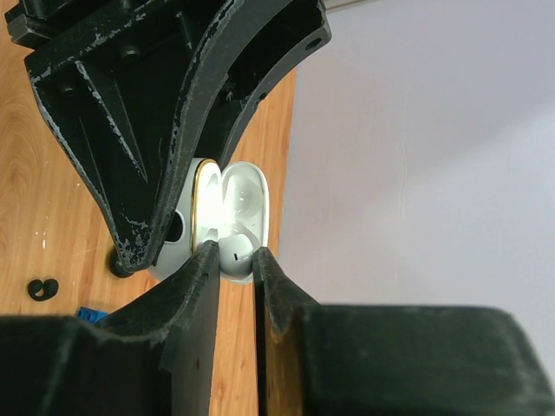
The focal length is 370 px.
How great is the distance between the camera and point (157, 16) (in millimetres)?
113

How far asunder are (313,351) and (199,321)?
6.1 centimetres

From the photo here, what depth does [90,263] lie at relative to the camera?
39.6cm

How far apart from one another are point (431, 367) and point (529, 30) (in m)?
0.792

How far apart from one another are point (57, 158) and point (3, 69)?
90 mm

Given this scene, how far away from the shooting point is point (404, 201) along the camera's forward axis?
687mm

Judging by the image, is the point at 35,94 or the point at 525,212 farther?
the point at 525,212

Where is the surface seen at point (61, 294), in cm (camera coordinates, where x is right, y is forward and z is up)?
(-22.3, 36.6, -8.9)

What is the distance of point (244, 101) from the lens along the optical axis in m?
0.155

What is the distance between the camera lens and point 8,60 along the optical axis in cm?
31.6

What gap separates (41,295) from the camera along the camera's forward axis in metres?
0.348

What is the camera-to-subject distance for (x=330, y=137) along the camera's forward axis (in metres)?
0.772

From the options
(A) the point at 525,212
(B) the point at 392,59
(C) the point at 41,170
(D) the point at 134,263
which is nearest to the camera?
(D) the point at 134,263

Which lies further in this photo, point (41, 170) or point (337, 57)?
point (337, 57)

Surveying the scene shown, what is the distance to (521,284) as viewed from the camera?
1.935 feet

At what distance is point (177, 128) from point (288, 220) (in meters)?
0.669

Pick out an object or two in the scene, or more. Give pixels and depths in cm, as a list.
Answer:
- small black earbud (43,289): 34.6 cm

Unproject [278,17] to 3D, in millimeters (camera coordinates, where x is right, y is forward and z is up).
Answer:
(0, 141, 72)
